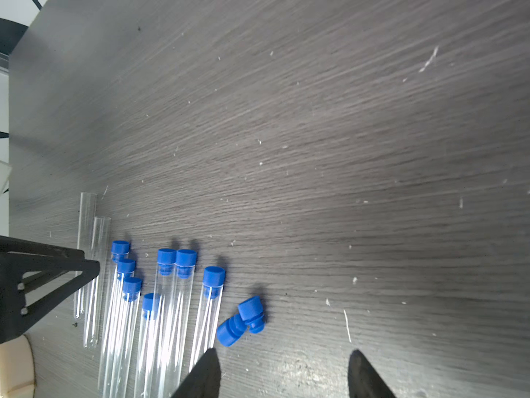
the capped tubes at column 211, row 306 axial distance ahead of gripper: 8.8 cm
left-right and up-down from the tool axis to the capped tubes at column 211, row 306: 6.7 cm to the left and 6.1 cm down
